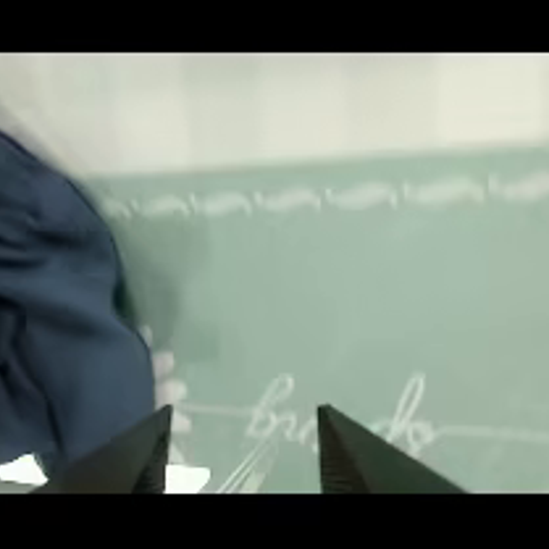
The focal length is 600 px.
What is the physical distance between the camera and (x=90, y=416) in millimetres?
345

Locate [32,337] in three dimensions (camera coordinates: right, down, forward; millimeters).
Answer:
(-141, 37, 343)

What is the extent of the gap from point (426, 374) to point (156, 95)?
0.650ft

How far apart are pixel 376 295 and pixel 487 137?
0.09 meters

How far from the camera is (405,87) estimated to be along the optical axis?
10.82 inches

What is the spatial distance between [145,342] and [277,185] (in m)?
0.12

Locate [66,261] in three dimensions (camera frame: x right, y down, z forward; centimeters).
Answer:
(-11.6, -0.7, 33.1)

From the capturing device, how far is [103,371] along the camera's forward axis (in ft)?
1.10

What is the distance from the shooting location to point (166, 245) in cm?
33.2

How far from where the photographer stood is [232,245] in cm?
31.9

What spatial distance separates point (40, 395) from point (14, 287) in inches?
2.84

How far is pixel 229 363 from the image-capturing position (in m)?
0.34

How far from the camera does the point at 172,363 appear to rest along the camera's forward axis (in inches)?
13.75

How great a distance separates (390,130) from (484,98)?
40 millimetres

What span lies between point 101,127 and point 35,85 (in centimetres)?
4.9

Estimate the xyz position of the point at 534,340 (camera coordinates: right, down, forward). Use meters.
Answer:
(0.116, 0.030, 0.275)

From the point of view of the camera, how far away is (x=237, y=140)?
0.31 meters

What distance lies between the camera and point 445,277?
28.4cm
